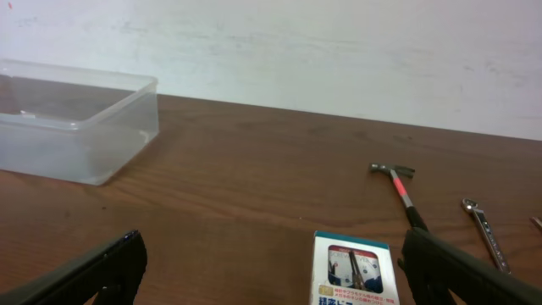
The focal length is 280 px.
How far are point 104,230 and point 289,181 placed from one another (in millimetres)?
237

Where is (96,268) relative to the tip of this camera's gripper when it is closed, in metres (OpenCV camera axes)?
(-0.044, -0.005, -0.025)

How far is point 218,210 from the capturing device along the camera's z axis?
1.118 ft

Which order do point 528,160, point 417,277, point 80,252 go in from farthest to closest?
point 528,160 > point 80,252 > point 417,277

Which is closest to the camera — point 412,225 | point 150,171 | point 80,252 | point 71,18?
point 80,252

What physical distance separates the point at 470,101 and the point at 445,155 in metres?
0.148

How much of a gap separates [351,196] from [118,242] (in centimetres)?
34.0

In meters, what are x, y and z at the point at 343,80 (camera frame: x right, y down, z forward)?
(0.153, -0.143, 0.561)

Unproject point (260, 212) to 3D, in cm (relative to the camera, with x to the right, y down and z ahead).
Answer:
(-1.0, 7.6, 34.3)

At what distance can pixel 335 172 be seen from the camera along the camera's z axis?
1.397 ft

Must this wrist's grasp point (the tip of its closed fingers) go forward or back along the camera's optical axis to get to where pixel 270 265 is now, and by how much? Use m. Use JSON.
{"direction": "forward", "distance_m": 0.185}

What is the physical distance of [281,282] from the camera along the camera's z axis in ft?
0.868

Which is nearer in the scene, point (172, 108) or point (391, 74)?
point (391, 74)

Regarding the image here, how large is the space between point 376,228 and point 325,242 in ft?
0.291

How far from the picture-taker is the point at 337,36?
51.9cm

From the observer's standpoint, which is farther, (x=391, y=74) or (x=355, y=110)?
(x=355, y=110)

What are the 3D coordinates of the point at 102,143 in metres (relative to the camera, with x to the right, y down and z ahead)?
(-0.210, -0.010, 0.344)

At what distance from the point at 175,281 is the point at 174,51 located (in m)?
0.477

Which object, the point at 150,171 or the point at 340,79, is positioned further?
the point at 340,79

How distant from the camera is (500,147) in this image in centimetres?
52.9

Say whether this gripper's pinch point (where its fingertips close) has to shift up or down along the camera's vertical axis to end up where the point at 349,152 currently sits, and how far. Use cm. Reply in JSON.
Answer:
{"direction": "up", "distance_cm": 3.2}

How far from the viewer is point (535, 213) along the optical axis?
0.372 meters

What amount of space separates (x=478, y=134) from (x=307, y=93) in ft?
1.217

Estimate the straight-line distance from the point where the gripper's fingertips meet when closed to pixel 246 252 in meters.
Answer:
0.211

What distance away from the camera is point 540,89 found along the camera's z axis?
0.516m

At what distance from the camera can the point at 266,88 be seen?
23.30 inches

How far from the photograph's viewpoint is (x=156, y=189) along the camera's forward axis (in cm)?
36.7
